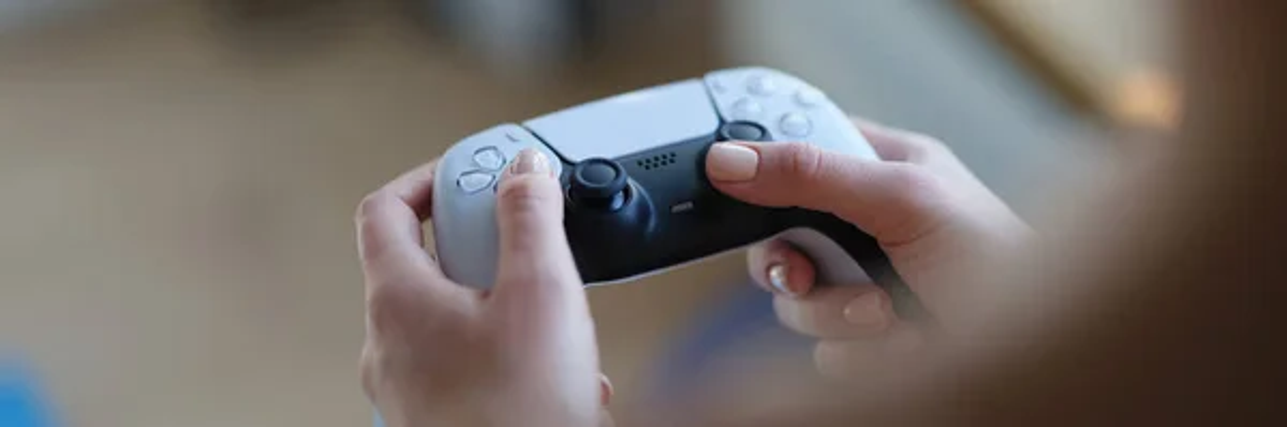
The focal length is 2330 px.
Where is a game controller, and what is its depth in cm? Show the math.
Position in the image: (659, 183)
Edge pixels: (436, 192), (878, 157)
Span in pixels = sqrt((878 - 436)^2 + (192 - 157)^2) = 443 px
Physical span ≈ 15.1 cm
Depth = focal length * physical span / span in pixels = 2330 * 15.1 / 443 = 79.4 cm
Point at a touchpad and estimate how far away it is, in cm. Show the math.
Position in the image: (629, 123)
Edge pixels: (537, 136), (713, 108)
Span in pixels = sqrt((713 - 537)^2 + (136 - 108)^2) = 178 px
Physical span ≈ 6.2 cm
Depth = focal length * physical span / span in pixels = 2330 * 6.2 / 178 = 81.2 cm
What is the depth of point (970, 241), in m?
0.780
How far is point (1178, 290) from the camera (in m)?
0.504
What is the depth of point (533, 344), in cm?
67.5
